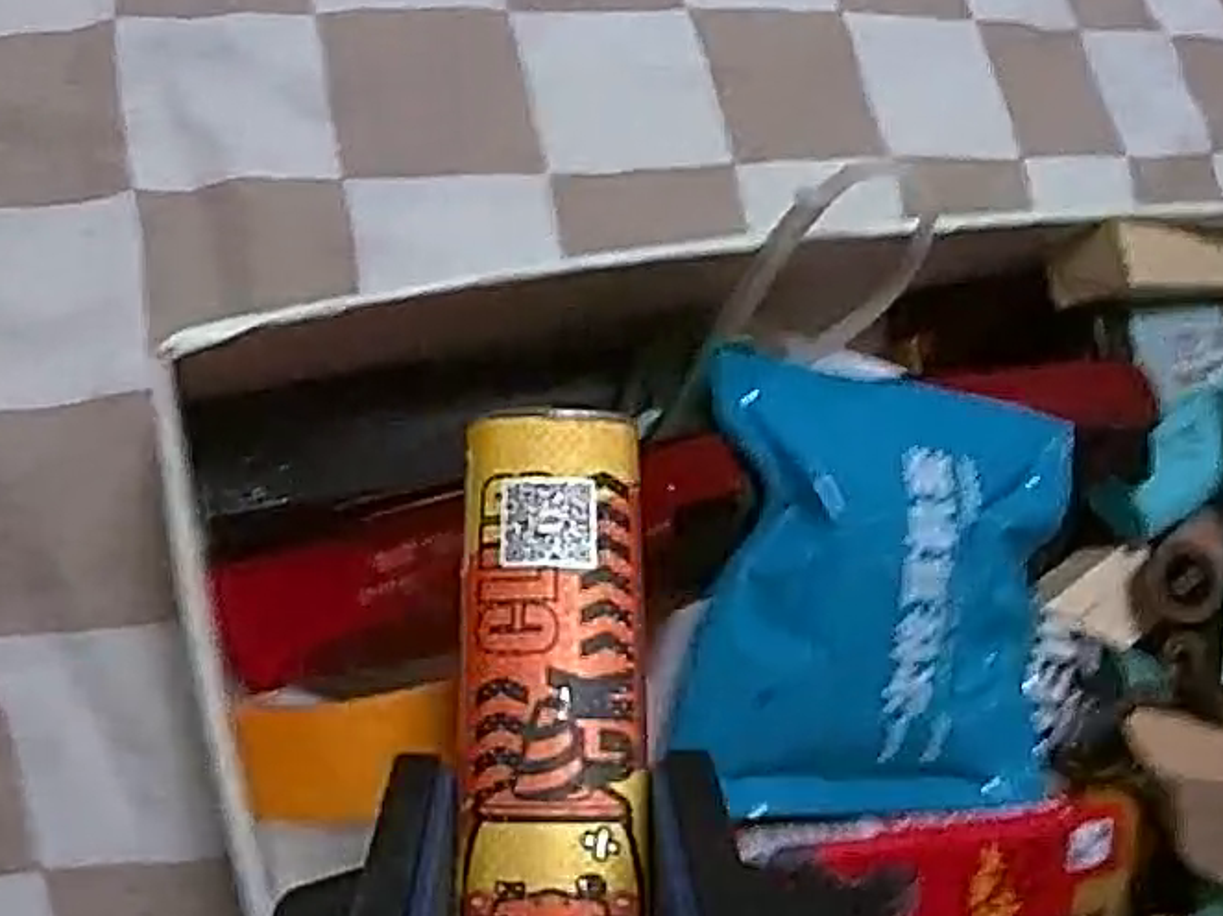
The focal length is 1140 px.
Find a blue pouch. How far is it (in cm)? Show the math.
Pixel: (878, 604)
Opposite edges: (848, 818), (901, 377)
Size in the image = sqrt((901 - 848)**2 + (818 - 377)**2) = 444 px
Physical size ~ 6.5 cm
Depth = focal length * physical size / size in the image = 1140 * 6.5 / 444 = 16.7 cm
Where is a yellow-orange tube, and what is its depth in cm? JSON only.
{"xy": [555, 604], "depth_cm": 12.3}
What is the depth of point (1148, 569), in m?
0.185
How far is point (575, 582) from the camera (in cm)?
12.4
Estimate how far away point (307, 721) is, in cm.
14.5
